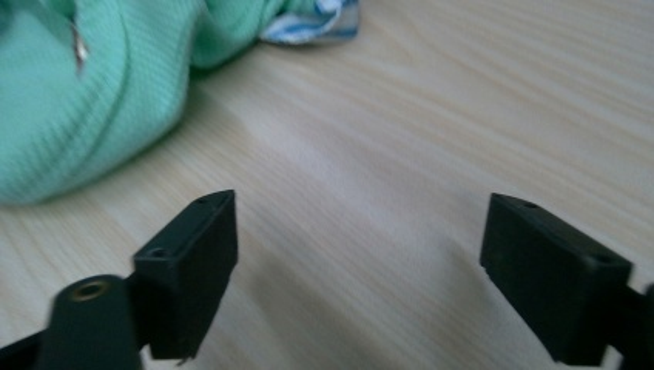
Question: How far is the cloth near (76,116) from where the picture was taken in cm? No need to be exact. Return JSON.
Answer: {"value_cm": 11}

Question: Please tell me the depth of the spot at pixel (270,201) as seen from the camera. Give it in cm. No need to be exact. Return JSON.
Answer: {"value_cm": 12}

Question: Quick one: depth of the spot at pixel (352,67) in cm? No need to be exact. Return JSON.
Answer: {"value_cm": 15}

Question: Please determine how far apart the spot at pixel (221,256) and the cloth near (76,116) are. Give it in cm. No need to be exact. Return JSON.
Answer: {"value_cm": 8}

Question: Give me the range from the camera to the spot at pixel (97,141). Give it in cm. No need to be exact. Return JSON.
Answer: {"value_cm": 12}

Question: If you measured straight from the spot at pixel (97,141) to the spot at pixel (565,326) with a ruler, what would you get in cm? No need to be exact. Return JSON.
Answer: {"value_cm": 14}

